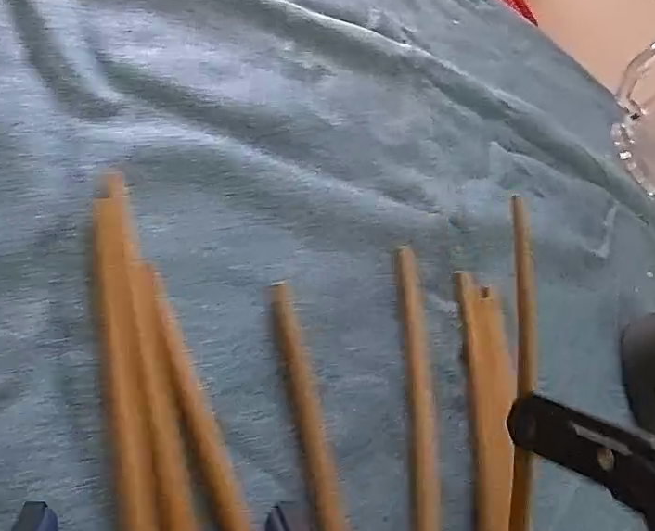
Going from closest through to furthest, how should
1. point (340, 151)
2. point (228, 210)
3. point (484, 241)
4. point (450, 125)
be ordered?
point (228, 210)
point (340, 151)
point (484, 241)
point (450, 125)

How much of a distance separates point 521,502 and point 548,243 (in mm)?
174

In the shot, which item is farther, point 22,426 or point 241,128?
point 241,128

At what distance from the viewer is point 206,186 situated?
0.637ft

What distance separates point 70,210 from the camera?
0.161m

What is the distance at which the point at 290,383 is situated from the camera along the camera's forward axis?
178 mm

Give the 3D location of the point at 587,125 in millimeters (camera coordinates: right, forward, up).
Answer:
(241, 469, 132)

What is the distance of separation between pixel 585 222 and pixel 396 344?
0.227m

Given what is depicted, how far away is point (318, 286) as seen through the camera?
0.203m

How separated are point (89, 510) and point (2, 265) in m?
0.073

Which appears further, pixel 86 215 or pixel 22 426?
pixel 86 215

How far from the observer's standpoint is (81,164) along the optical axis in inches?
6.69

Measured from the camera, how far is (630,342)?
326 mm

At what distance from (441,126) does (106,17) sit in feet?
0.583

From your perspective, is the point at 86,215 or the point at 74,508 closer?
the point at 74,508

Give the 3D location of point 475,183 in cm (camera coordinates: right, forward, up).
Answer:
(8.0, 29.6, 4.4)

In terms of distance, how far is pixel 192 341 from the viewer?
16.5 centimetres

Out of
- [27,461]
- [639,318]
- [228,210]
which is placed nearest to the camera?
[27,461]

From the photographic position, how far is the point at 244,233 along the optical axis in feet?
0.637

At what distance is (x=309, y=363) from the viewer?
0.608 feet

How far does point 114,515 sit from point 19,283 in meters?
0.070

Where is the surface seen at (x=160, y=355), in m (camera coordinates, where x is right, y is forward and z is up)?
(-0.047, 0.155, -0.025)

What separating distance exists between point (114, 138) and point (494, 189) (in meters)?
0.206
